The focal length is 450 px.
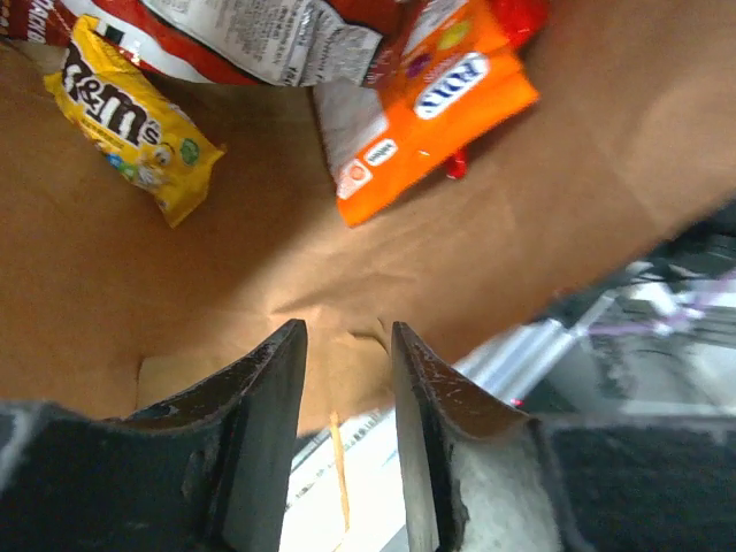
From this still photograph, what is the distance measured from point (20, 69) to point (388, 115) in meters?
0.22

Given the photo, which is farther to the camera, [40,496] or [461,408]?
[461,408]

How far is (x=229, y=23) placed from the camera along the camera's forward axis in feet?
0.81

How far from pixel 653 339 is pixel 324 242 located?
30.1 cm

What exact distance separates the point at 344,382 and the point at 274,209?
0.13 metres

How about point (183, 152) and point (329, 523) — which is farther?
point (329, 523)

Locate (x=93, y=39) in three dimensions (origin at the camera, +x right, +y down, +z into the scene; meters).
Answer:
(-0.158, -0.139, 0.258)

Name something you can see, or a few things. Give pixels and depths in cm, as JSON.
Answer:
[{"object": "yellow packet", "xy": [132, 121], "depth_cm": 26.0}, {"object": "orange packet", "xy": [426, 115], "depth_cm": 23.9}]

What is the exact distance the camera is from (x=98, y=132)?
0.27 m

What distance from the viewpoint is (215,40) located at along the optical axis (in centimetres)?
25.5

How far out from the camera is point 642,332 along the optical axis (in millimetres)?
384

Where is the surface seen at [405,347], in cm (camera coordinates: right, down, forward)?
(1.0, 1.9, 12.2)

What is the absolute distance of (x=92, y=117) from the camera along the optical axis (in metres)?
0.26

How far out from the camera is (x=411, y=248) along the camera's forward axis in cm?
26.4

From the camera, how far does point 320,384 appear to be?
0.793ft

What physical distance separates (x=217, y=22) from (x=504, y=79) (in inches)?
6.29

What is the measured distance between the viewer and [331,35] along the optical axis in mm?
228

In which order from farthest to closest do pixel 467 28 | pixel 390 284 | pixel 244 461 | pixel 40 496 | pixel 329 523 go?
1. pixel 329 523
2. pixel 390 284
3. pixel 467 28
4. pixel 244 461
5. pixel 40 496
